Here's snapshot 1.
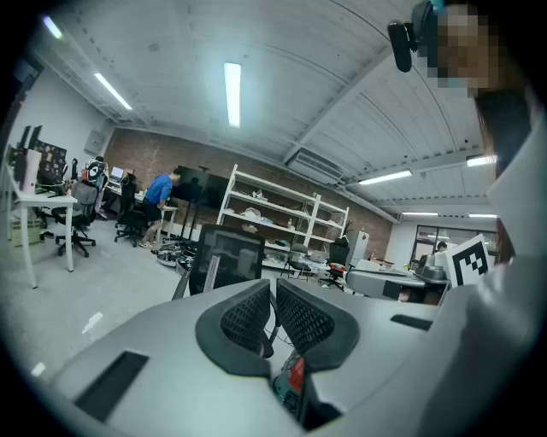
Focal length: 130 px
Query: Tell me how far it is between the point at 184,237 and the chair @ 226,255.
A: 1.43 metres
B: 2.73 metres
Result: B: 2.73 metres
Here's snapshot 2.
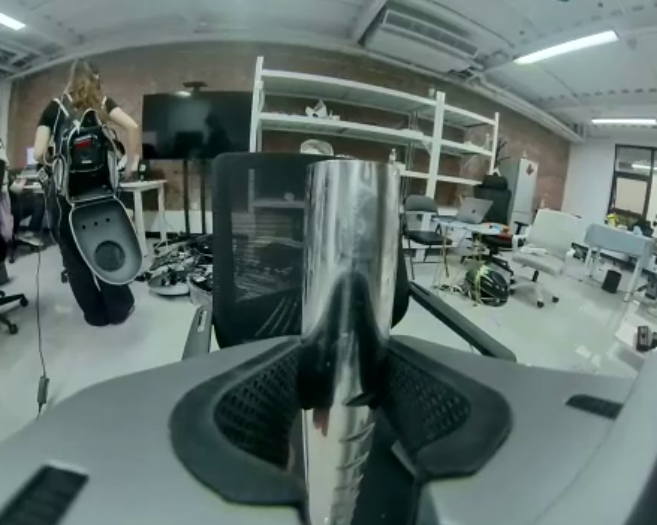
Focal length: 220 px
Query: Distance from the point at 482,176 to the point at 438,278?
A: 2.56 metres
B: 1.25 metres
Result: A: 2.56 metres
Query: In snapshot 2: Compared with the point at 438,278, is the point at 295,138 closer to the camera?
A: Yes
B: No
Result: B: No
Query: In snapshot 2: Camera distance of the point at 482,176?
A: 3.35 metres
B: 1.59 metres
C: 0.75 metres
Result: A: 3.35 metres
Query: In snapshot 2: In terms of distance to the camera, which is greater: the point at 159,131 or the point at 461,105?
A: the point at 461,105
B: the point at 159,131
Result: A: the point at 461,105
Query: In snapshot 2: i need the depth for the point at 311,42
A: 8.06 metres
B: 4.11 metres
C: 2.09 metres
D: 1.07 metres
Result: C: 2.09 metres
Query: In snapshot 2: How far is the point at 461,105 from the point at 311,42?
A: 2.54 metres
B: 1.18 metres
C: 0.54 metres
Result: A: 2.54 metres
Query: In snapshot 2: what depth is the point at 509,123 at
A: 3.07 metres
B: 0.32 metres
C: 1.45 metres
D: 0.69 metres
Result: A: 3.07 metres
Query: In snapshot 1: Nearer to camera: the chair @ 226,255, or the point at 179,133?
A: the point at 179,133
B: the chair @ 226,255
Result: B: the chair @ 226,255
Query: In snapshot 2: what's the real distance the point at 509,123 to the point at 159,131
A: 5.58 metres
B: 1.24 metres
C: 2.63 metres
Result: A: 5.58 metres
